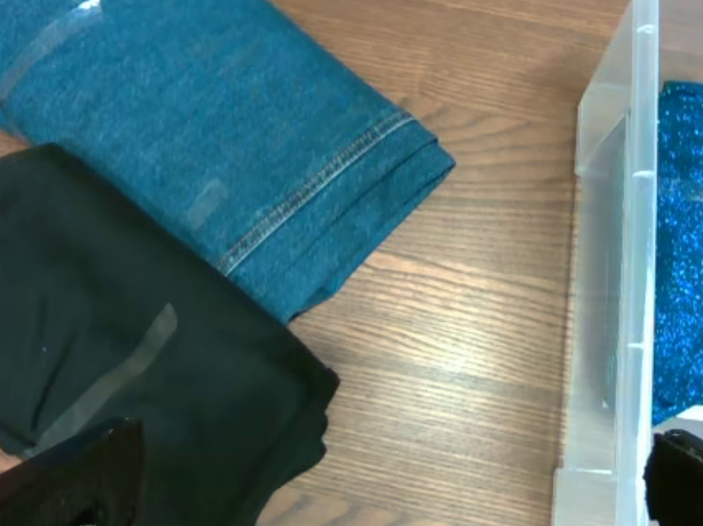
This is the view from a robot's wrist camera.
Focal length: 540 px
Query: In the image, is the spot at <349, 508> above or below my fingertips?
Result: The spot at <349, 508> appears below the fingertips in the image.
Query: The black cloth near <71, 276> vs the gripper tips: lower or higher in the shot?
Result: The black cloth near <71, 276> is higher in the shot.
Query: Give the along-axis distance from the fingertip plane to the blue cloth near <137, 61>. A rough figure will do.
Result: Looks like 28 centimeters.
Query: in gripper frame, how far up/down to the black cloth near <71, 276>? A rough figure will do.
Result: Shift 7 centimeters down.
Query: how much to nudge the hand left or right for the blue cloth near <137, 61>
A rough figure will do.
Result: 17 centimeters left, roughly.
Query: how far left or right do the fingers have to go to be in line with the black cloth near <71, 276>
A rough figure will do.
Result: Just about 19 centimeters left.
